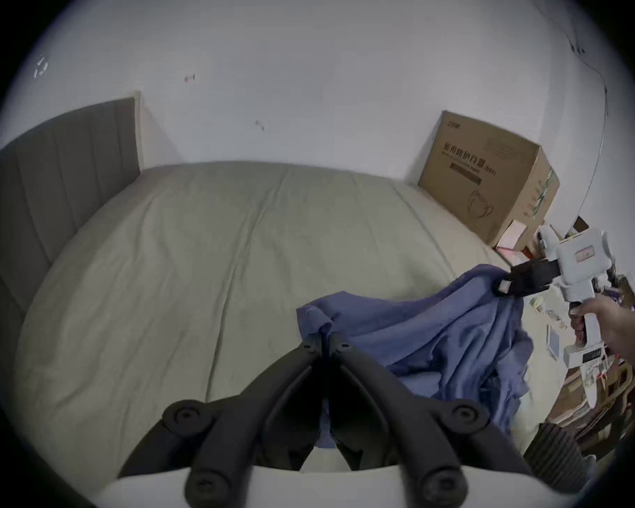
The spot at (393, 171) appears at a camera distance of 1002 millimeters.
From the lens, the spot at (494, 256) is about 578 millimeters away.
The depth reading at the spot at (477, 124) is 605 millimeters.
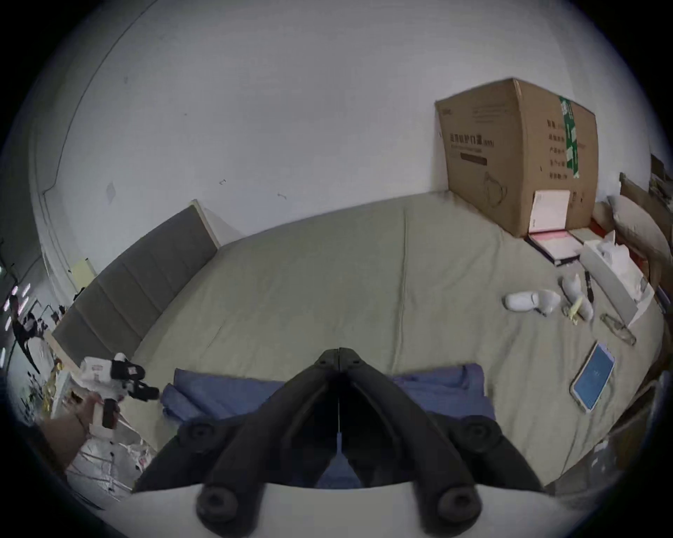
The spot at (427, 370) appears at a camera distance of 273 millimeters.
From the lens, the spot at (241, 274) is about 751 millimeters away.
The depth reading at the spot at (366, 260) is 581 millimeters.
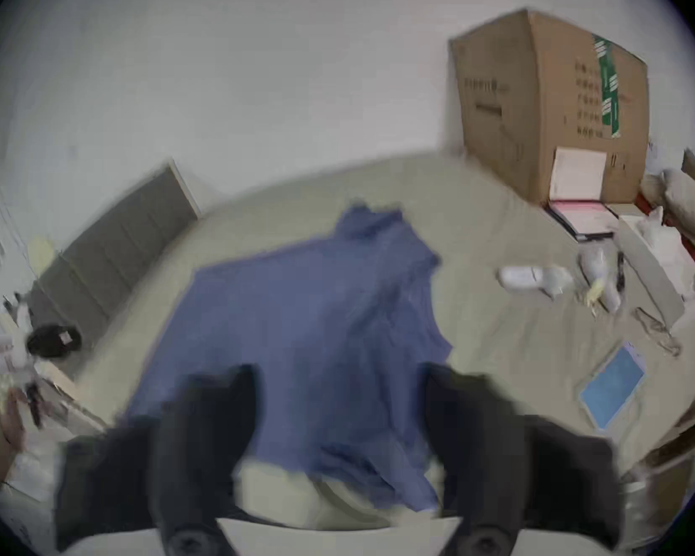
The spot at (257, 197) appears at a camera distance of 948 millimeters.
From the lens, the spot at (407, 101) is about 828 millimeters away.
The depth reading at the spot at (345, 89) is 813 millimeters.
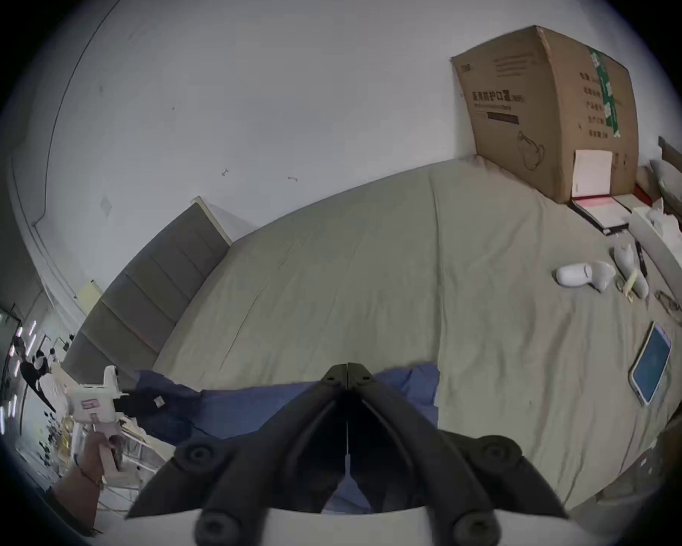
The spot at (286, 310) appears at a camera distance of 494 millimeters.
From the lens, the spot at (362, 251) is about 546 millimeters away.
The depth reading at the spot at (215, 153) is 918 millimeters.
